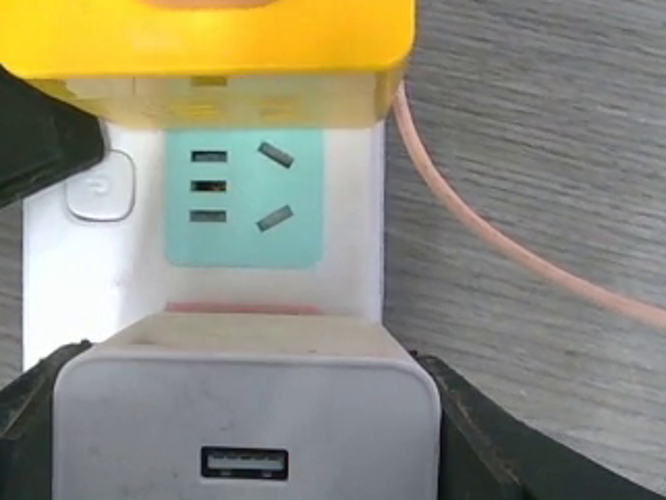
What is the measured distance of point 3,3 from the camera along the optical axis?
0.109 meters

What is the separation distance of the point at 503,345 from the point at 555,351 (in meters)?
0.012

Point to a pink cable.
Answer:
[600, 291]

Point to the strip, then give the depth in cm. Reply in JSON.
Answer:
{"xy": [353, 299], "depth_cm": 16.5}

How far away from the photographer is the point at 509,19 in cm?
19.6

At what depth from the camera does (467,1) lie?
0.196 meters

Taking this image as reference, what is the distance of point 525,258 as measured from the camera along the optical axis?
0.197m

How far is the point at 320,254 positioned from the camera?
16.4 cm

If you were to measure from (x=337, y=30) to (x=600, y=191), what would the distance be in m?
0.108

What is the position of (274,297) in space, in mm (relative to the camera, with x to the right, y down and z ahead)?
(-12, 10, 165)

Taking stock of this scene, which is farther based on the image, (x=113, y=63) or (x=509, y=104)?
(x=509, y=104)

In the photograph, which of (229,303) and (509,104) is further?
(509,104)

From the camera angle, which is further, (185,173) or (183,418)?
(185,173)

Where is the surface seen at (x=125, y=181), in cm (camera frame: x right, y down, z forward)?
(-4.3, -1.4, 16.4)

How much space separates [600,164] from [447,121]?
0.037 meters

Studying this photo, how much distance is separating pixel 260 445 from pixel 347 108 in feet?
0.200

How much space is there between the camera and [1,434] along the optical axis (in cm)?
9.7

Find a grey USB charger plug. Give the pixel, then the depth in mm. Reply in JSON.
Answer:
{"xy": [245, 461], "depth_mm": 107}

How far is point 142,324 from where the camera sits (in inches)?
5.47

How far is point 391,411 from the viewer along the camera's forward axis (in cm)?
10.9
